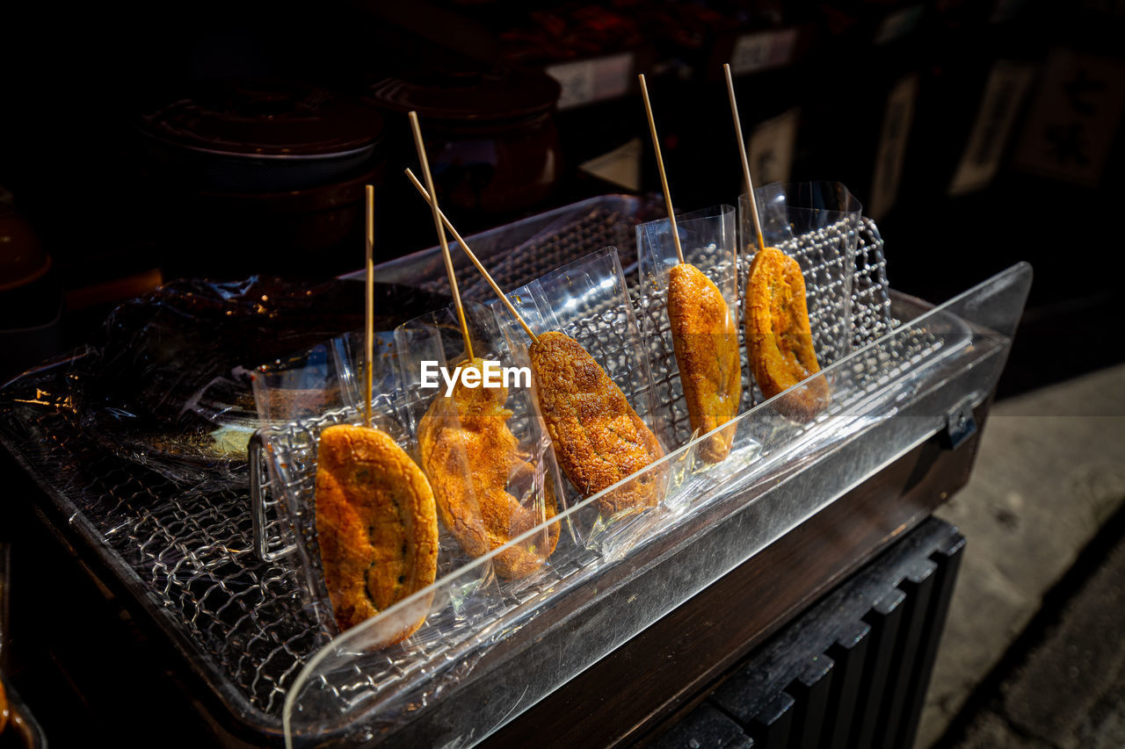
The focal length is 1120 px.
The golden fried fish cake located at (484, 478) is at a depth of 62.1 centimeters.
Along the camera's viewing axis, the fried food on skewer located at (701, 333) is 69.1 centimeters out.
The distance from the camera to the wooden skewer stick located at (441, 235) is 60.6 centimeters.
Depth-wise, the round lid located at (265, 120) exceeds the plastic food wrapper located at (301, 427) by 20.9 centimeters.
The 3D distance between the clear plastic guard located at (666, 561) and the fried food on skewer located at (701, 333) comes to 14.5 centimeters.
